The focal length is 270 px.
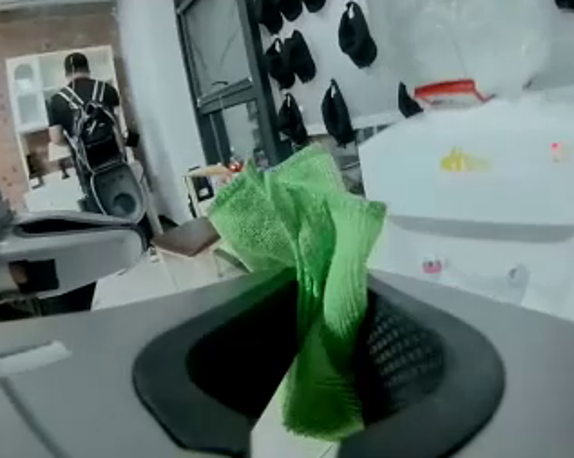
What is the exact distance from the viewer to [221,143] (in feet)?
6.916

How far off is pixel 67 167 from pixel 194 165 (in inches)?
51.42

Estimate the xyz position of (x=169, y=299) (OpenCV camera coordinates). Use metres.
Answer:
(-0.038, 0.024, 0.090)

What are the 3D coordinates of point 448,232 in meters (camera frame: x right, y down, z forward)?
(0.214, 0.015, 0.337)

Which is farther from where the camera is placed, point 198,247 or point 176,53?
point 176,53

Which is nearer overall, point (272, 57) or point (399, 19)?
point (399, 19)

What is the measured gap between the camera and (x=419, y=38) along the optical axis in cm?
25.7

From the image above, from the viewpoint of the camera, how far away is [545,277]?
0.852 feet

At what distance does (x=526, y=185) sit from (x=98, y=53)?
3.270 metres

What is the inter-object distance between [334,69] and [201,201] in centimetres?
136.3

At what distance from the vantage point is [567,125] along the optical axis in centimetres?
16.4

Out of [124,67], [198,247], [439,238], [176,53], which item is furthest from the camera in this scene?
[124,67]

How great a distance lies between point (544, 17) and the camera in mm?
160

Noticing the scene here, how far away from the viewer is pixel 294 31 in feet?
3.457

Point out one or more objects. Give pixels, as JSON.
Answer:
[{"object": "green cloth", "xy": [305, 241]}]

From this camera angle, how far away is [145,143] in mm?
2463

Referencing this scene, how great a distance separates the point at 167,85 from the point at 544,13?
224.0 cm

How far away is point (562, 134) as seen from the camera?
6.65 inches
